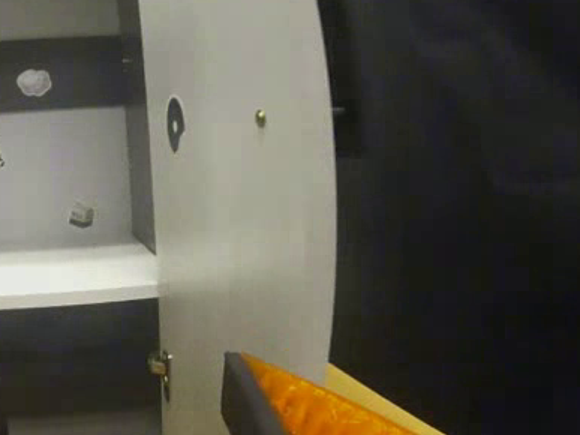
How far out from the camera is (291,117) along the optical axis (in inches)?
8.44

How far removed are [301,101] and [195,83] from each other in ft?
0.482

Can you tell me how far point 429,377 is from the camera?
47.87 inches

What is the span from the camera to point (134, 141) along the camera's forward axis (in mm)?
627

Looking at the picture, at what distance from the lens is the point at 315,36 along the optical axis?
203 millimetres

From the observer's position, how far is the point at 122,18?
61.0 cm

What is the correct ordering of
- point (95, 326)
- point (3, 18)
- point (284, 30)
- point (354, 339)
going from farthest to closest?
point (354, 339), point (95, 326), point (3, 18), point (284, 30)

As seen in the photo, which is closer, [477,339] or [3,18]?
[3,18]

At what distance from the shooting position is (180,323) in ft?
1.412

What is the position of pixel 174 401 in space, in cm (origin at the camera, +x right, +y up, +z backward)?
(-10.9, -22.9, -48.3)

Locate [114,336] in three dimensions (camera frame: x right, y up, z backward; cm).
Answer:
(-29.2, -24.4, -78.0)

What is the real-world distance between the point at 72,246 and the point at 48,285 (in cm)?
21.6

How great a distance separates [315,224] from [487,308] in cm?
104.6

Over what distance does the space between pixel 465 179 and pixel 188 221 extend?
2.931 ft

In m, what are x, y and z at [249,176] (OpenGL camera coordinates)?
(-0.022, 0.026, -0.264)

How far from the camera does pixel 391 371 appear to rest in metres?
1.280

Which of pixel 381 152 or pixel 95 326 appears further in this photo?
pixel 381 152

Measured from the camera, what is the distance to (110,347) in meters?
0.784

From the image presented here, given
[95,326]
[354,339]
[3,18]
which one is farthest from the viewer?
[354,339]

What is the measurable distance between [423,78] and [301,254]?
40.88 inches

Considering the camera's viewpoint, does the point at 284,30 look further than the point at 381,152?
No

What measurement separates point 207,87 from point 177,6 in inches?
3.80

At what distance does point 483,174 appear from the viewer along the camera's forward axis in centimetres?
107.6
